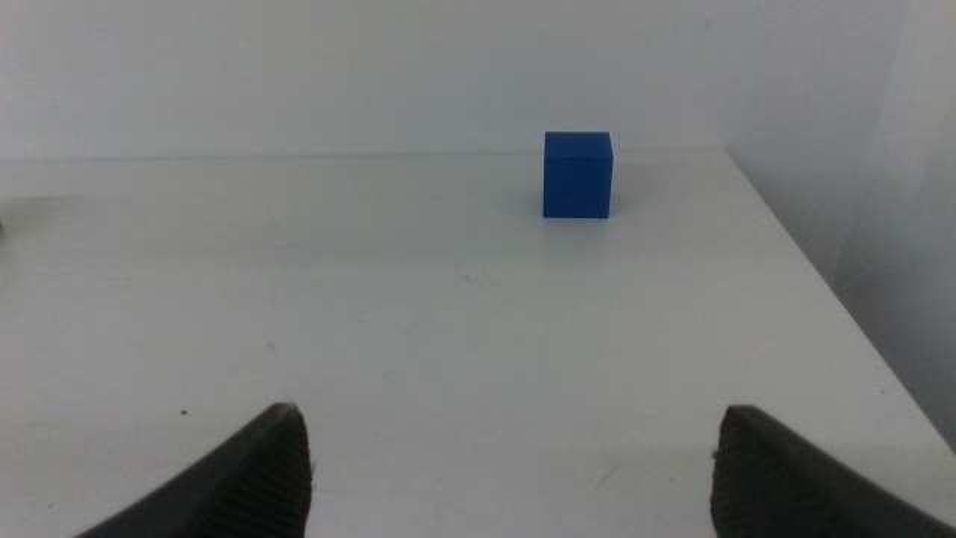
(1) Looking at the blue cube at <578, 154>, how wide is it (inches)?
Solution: about 1.9 in
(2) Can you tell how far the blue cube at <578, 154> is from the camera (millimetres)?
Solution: about 489 mm
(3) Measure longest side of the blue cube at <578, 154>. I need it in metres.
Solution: about 0.069 m
